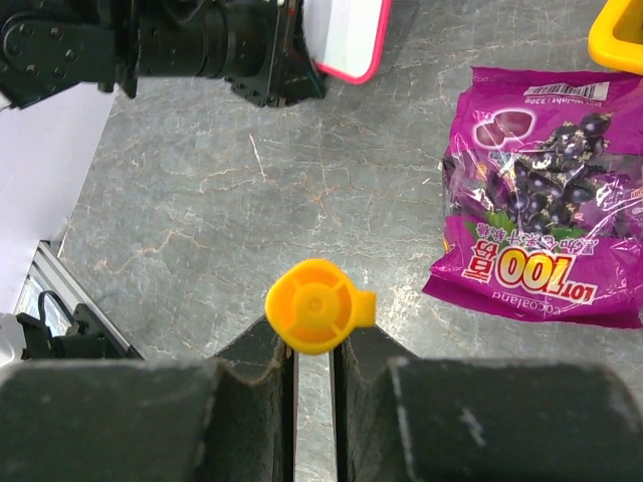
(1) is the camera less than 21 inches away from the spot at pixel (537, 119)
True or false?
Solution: true
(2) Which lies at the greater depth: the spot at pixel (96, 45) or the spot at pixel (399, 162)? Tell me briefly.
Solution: Probably the spot at pixel (399, 162).
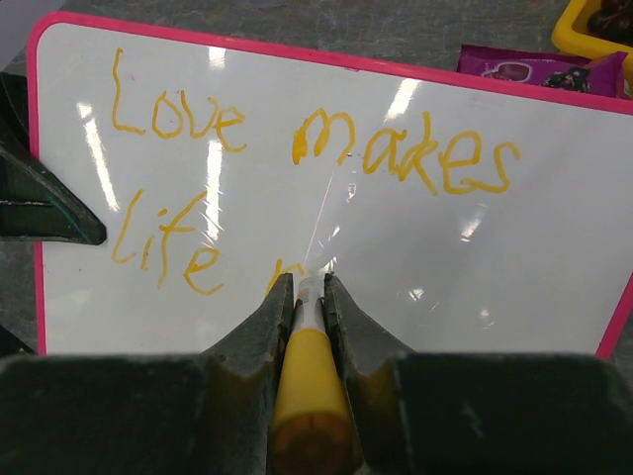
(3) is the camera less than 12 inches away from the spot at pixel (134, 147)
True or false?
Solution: true
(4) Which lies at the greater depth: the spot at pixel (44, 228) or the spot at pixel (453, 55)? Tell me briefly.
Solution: Probably the spot at pixel (453, 55).
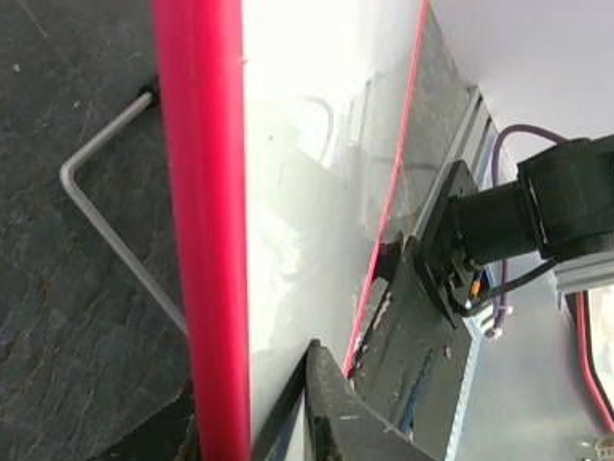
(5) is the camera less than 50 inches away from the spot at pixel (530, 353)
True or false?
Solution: true
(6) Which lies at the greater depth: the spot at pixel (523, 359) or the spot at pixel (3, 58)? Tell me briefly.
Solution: Probably the spot at pixel (523, 359).
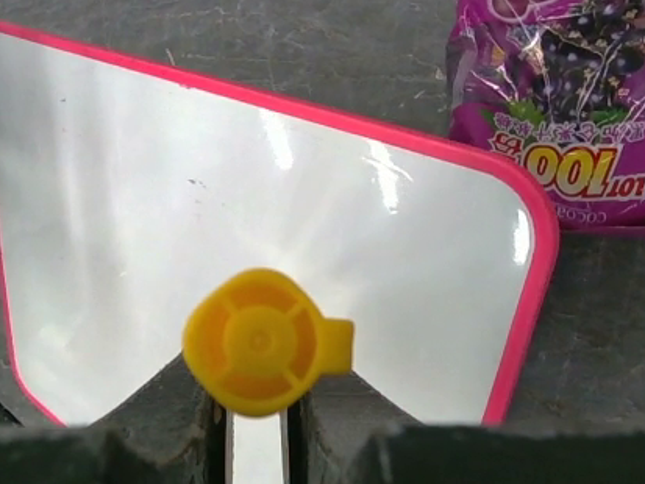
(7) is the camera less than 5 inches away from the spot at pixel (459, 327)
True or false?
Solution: false
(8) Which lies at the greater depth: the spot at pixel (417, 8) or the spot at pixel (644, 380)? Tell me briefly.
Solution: Probably the spot at pixel (417, 8).
